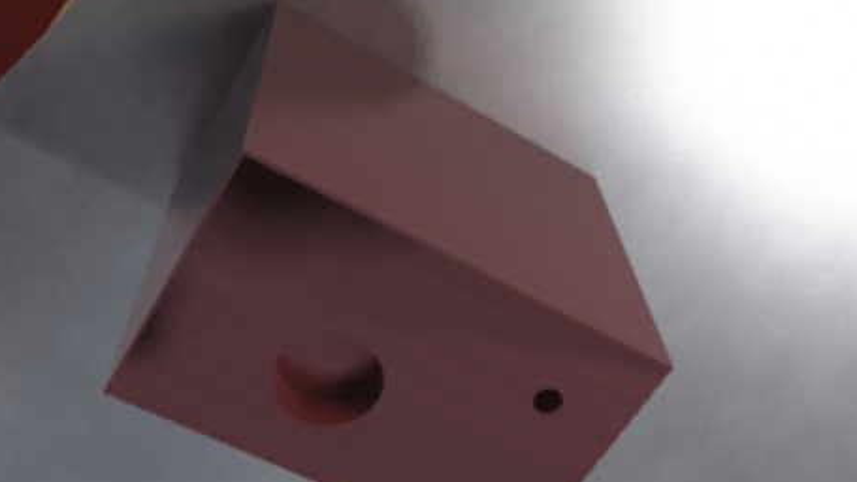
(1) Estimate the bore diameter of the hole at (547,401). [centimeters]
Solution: 0.5 centimeters
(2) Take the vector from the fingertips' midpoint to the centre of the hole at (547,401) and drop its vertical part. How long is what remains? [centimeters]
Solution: 1.3 centimeters
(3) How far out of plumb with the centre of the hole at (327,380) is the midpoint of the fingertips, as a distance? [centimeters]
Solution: 2.2 centimeters
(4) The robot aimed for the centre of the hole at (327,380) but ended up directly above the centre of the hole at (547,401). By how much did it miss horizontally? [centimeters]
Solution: 3.2 centimeters
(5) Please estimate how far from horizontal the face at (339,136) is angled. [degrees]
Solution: 90°
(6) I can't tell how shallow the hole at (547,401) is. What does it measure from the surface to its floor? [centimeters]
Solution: 0.4 centimeters
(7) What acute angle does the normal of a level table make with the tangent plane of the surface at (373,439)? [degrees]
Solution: 90°
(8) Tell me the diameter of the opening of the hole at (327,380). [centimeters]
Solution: 1.6 centimeters
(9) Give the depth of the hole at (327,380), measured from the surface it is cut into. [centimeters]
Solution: 0.7 centimeters
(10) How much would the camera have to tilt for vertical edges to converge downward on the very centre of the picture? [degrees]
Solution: 27°
